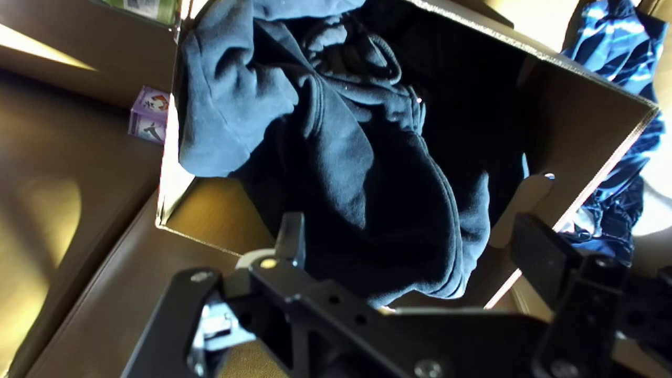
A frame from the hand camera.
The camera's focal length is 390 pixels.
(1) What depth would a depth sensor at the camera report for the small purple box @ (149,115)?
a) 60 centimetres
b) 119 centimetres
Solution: a) 60 centimetres
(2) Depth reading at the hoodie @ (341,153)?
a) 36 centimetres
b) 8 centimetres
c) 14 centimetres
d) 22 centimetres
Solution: a) 36 centimetres
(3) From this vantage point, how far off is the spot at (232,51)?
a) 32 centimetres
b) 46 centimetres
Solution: a) 32 centimetres
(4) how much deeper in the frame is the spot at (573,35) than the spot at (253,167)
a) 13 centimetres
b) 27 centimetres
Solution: a) 13 centimetres
